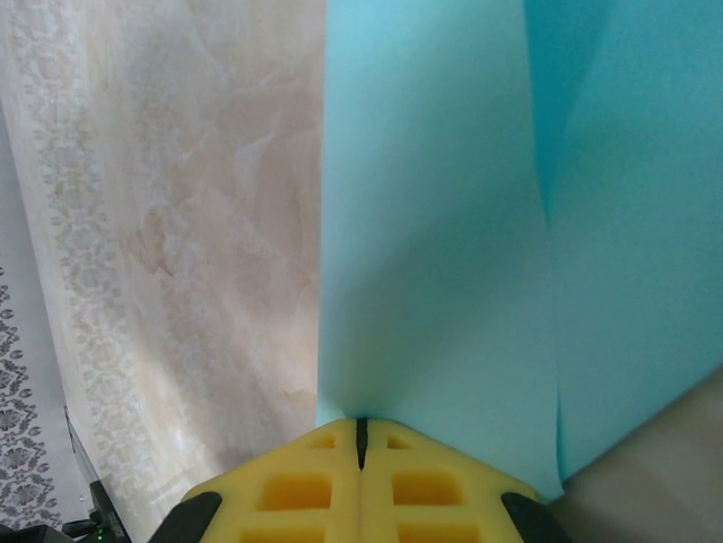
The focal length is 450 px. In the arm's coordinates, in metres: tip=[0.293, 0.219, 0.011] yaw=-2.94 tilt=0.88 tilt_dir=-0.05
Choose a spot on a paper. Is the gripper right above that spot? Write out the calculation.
Paper: pixel (452, 283)
Going straight down, the gripper lands at: (377, 437)
Gap right in the picture ≈ 0.018 m
Gap up in the picture ≈ 0.038 m
Picture right, in the arm's axes = (cos(yaw), sin(yaw)) = (cos(-2.94), sin(-2.94)) = (-0.980, -0.200)
Picture up, in the arm's axes = (-sin(yaw), cos(yaw)) = (0.200, -0.980)
Move = gap right × picture right + gap up × picture up = 0.018 × (-0.980, -0.200) + 0.038 × (0.200, -0.980) = (-0.010, -0.041) m
Goal = tip + move = (0.293, 0.219) + (-0.010, -0.041) = (0.283, 0.178) m
Length of the move = √((-0.010)² + (-0.041)²) = 0.042 m
Lined up (within 0.02 m)? 0.042 ≥ 0.02, so no
